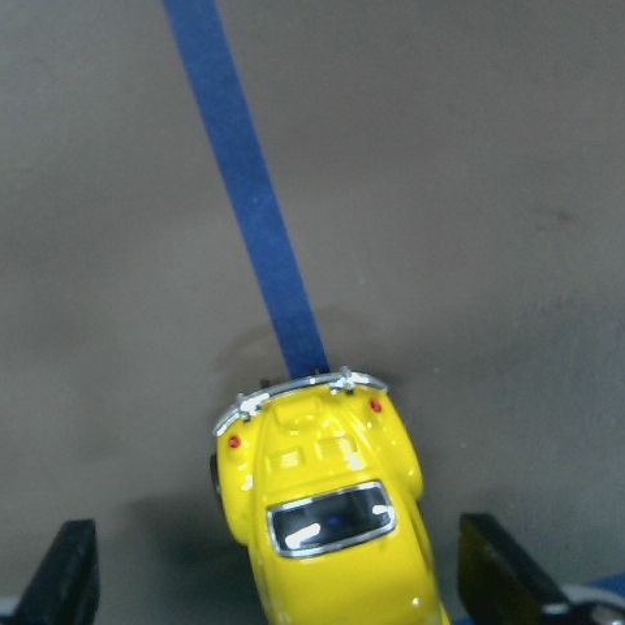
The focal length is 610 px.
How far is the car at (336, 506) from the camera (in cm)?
13.6
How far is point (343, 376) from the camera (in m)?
0.140
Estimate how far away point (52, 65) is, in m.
0.127
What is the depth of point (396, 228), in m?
0.139
